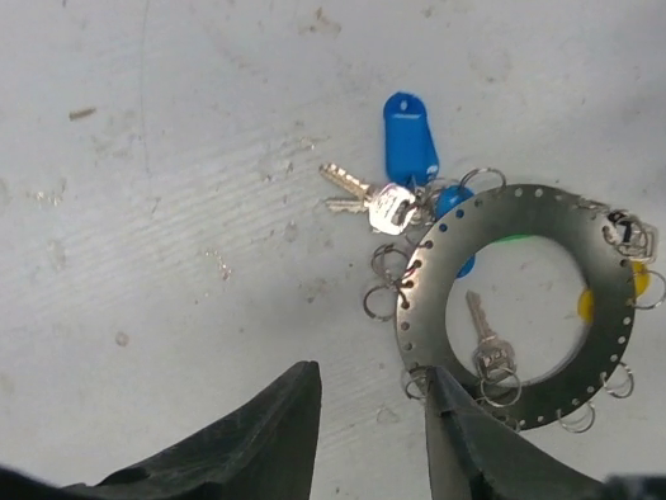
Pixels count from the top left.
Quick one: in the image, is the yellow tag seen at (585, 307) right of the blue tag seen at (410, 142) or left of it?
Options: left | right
right
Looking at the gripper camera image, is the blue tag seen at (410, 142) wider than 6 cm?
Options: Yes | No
No
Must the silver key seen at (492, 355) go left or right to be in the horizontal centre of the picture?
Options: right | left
left
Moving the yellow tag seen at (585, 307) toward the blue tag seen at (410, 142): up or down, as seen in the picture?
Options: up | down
up
